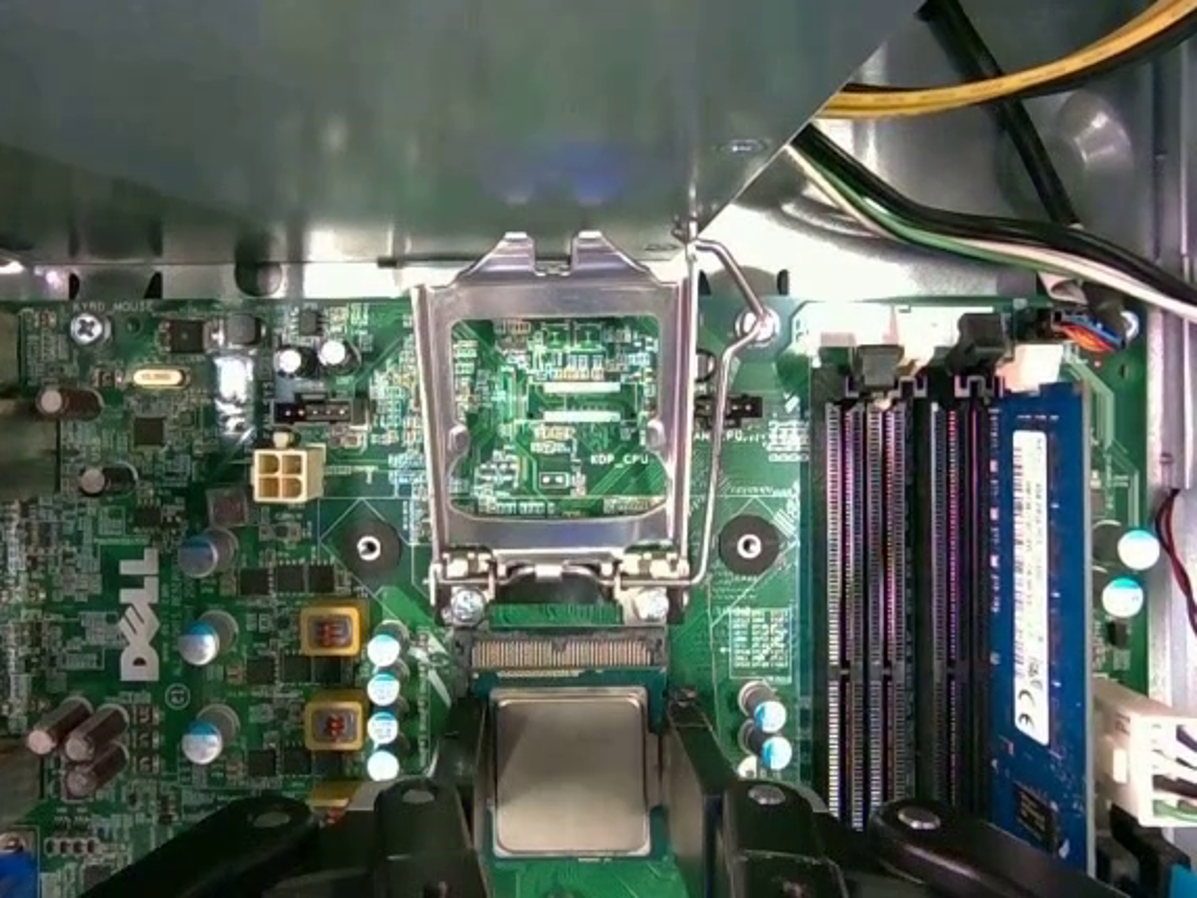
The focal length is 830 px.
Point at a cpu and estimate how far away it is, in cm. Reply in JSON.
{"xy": [573, 773], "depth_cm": 15.6}
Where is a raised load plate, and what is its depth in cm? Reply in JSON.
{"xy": [437, 418], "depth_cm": 15.6}
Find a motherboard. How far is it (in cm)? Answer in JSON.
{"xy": [132, 481], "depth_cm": 16.3}
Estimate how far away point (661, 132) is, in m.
0.092
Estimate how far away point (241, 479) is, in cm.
16.4
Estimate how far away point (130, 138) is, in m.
0.093
